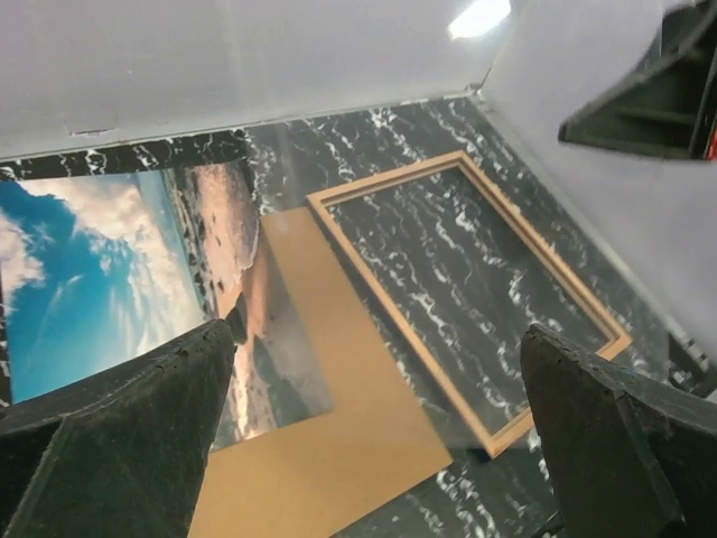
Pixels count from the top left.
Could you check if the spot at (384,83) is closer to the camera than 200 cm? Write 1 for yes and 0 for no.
1
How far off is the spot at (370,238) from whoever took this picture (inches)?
28.6 in.
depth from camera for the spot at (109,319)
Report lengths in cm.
55.0 cm.
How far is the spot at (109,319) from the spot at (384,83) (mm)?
630 mm.
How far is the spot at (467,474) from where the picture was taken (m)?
0.560 m.
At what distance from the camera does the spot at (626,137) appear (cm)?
30.7 cm.
